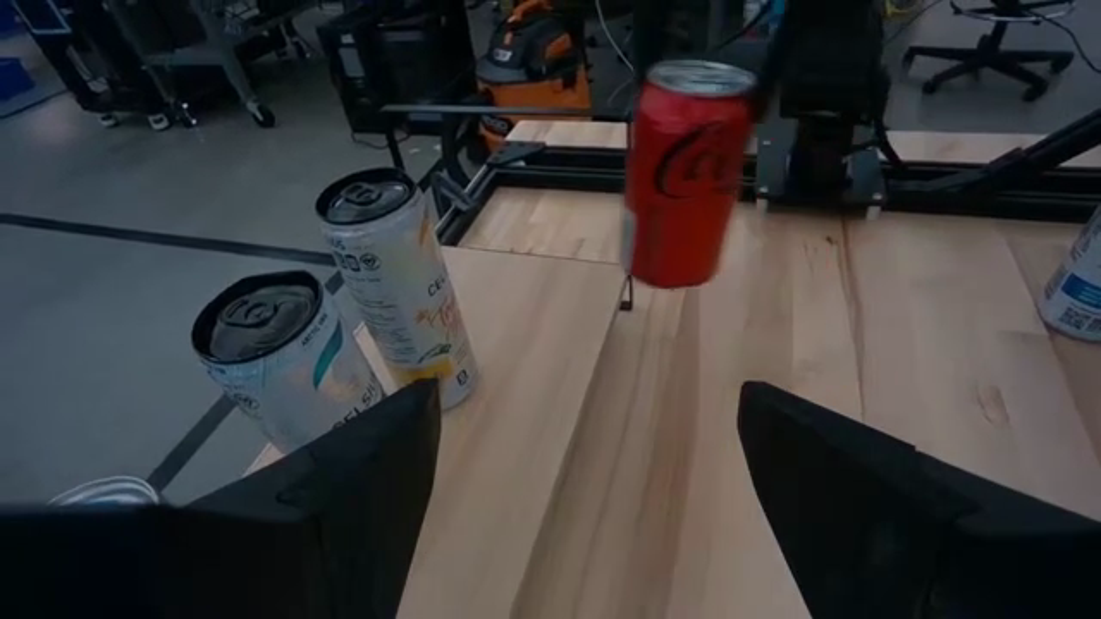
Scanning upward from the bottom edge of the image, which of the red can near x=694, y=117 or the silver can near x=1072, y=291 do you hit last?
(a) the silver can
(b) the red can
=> b
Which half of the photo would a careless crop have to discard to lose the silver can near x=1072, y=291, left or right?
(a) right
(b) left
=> a
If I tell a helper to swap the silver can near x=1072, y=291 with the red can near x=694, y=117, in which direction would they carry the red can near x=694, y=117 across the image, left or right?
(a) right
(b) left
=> a
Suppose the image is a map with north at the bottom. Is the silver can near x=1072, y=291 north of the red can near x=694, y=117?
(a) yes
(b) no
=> a
